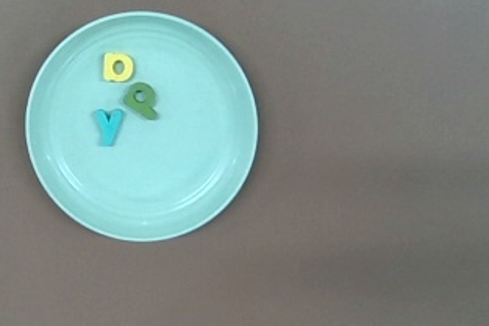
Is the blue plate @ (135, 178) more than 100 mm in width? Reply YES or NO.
YES
